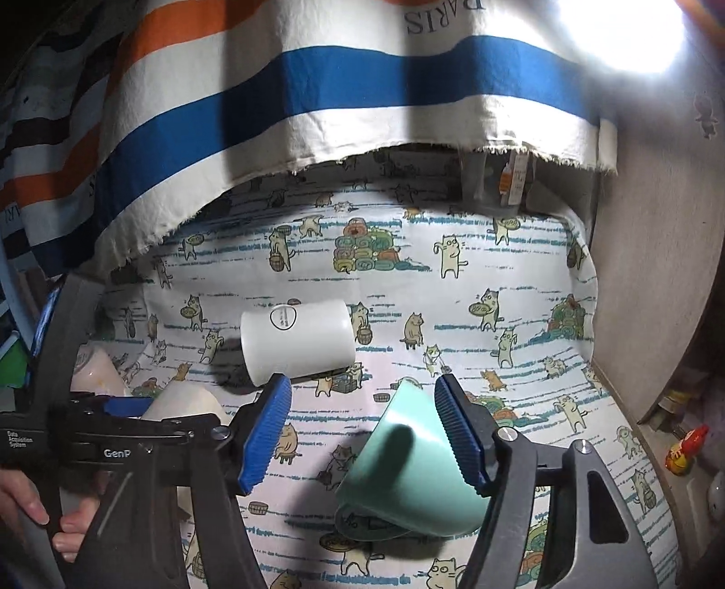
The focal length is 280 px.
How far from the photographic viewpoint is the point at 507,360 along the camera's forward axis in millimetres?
317

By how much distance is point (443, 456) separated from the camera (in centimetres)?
12.6

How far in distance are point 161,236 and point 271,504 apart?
254mm

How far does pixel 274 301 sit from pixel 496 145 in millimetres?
301

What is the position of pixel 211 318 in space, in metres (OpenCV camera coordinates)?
(-0.208, 0.017, 0.346)

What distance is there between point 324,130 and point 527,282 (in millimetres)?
287

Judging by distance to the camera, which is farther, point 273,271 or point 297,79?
point 273,271

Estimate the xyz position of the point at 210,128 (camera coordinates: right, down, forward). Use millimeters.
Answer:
(-149, -174, 202)

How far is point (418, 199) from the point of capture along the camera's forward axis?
1.089 feet

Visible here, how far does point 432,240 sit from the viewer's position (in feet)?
0.975

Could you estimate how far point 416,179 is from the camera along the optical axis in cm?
38.5

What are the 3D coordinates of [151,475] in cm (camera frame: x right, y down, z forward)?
(-6.0, 4.9, 5.1)

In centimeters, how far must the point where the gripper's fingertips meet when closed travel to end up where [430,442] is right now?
4.9

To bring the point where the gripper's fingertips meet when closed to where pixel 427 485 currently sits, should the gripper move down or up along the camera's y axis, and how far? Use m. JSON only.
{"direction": "down", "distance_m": 0.056}

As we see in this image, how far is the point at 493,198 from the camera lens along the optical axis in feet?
0.882

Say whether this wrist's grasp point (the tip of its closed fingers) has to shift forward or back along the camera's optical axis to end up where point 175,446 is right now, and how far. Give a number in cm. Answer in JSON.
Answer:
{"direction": "back", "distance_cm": 6.4}

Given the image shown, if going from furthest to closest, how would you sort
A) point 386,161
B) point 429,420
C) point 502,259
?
1. point 386,161
2. point 502,259
3. point 429,420

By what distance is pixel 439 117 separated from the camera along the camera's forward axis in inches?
9.58

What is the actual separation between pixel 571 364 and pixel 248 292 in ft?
1.397

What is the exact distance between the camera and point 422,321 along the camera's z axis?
0.328m

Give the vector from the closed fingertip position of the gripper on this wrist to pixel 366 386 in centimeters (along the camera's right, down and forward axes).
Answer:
(0.4, 4.8, 15.3)

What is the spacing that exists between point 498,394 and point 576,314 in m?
0.182

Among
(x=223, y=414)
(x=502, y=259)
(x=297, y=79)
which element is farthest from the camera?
(x=502, y=259)

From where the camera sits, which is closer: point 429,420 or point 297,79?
point 429,420

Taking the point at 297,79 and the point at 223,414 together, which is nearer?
the point at 297,79

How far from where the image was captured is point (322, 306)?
0.921 feet

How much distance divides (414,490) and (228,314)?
31.7cm
